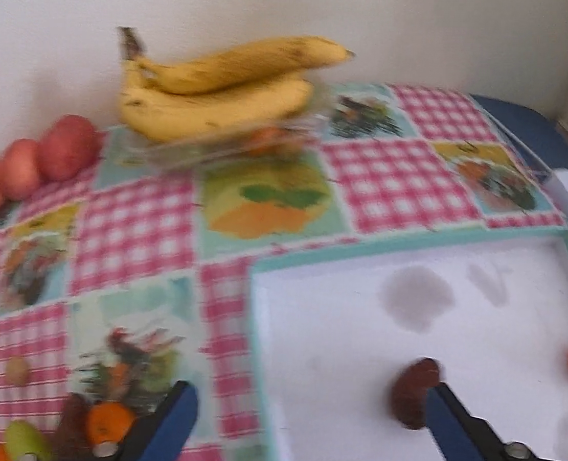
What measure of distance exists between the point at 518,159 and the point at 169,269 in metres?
0.411

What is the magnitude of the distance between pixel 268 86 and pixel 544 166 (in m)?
0.347

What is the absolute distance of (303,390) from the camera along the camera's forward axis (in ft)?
0.569

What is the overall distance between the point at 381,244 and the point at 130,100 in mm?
232

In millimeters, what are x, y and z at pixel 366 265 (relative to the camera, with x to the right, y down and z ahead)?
(58, 24, 215)

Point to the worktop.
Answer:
(134, 233)

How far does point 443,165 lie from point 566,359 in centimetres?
22.3

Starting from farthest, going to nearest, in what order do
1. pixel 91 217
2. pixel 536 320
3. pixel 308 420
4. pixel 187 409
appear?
pixel 91 217
pixel 536 320
pixel 308 420
pixel 187 409

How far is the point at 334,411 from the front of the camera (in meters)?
0.165

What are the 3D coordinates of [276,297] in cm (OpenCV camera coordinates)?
(-0.5, 4.5, 20.9)

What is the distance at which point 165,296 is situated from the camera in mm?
217

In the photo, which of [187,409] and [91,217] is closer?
[187,409]

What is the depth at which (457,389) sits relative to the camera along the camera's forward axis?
0.544 feet

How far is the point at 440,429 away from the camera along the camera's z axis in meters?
0.077

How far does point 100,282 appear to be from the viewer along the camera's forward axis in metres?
0.225

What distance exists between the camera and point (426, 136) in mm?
325

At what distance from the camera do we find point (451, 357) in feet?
0.586

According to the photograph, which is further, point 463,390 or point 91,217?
point 91,217

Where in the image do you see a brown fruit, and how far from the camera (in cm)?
(415, 392), 14.5 cm
